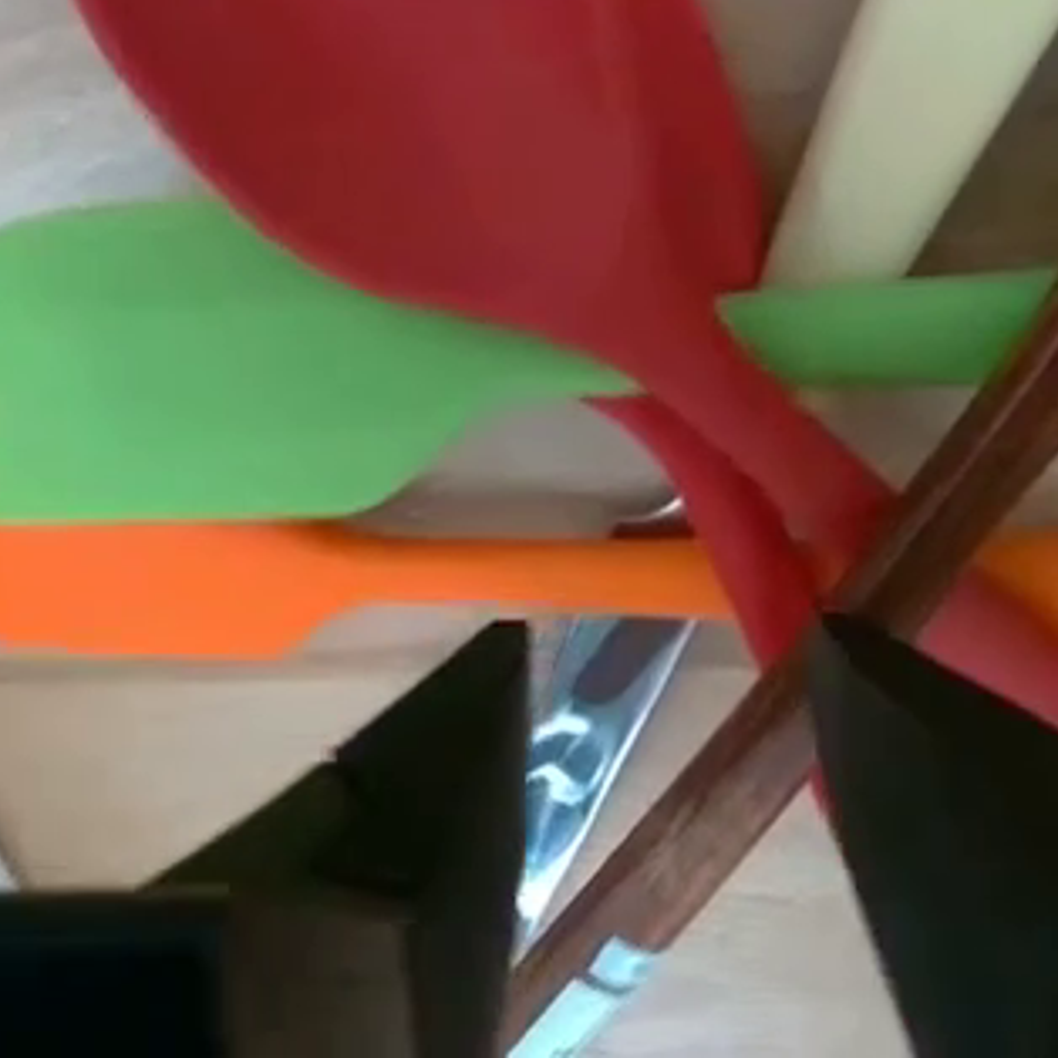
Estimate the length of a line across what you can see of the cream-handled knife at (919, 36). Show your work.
Real span ≈ 1.7 cm
Edge pixels: (864, 3), (1014, 93)
Span in pixels = sqrt((1014 - 864)^2 + (93 - 3)^2) = 175 px
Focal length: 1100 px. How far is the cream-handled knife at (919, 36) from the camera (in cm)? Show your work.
Distance = focal length * real span / span in pixels = 1100 * 1.7 / 175 = 10.7 cm
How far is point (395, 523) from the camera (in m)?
0.158
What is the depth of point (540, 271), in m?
0.108
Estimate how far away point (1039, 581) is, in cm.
12.6
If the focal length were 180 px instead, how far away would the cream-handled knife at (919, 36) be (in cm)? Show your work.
Distance = focal length * real span / span in pixels = 180 * 1.7 / 175 = 1.7 cm
